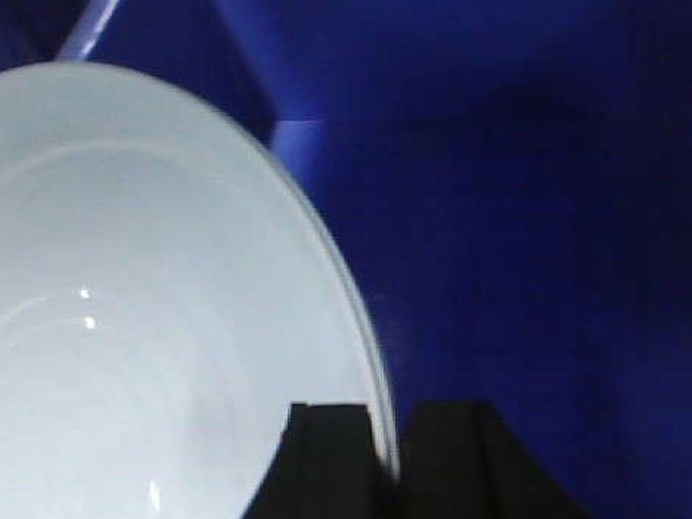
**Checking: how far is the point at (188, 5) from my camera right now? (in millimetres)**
about 466 mm

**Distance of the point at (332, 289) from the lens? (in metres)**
about 0.122 m

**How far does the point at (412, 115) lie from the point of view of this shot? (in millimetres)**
about 536 mm

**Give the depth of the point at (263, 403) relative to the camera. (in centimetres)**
about 14.0 cm

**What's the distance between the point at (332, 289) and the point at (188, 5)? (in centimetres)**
about 39.3 cm

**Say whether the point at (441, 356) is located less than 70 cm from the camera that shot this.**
yep

